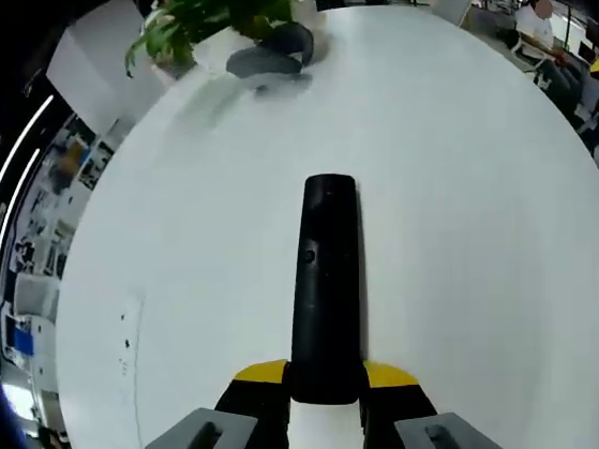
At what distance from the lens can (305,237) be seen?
14.2 cm

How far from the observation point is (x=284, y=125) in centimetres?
25.8

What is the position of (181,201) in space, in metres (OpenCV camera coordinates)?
(-0.148, -0.031, 0.256)

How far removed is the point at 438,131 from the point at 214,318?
0.28m

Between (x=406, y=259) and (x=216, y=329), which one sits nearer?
(x=406, y=259)

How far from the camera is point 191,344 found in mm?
167

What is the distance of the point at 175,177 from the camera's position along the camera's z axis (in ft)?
0.95

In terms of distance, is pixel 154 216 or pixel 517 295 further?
pixel 154 216

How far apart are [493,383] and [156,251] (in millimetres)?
350

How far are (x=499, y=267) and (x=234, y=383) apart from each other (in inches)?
7.33

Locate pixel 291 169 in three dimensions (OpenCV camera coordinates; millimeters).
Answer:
(-8, -53, 218)

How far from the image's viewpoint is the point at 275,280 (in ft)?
0.56

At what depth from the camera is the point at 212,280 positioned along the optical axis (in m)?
0.19

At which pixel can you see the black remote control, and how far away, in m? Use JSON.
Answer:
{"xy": [327, 284], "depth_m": 0.124}

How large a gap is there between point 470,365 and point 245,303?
6.88 inches

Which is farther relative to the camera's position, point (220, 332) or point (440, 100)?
point (440, 100)

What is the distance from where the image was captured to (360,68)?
29.0 centimetres

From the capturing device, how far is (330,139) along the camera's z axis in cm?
22.2

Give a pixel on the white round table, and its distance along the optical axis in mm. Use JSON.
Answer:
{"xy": [488, 252], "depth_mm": 126}
